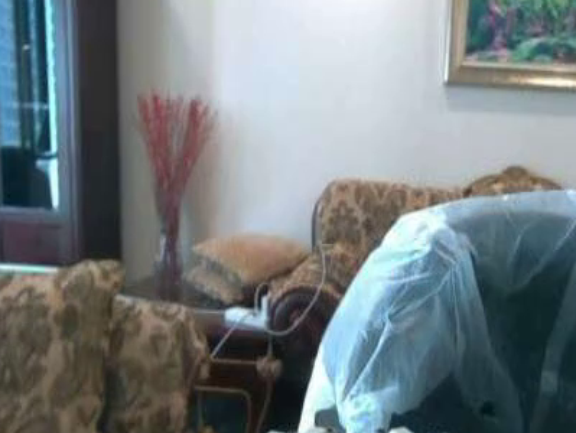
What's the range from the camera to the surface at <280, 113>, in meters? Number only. 2.60
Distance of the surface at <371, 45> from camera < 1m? Nope.
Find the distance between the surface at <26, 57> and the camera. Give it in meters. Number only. 2.43
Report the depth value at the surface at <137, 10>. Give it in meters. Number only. 2.71
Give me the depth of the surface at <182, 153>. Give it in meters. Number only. 2.58
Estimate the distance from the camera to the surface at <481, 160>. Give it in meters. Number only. 2.45
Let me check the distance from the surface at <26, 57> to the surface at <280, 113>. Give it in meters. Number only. 1.24
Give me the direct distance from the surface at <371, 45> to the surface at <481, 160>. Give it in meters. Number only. 0.75
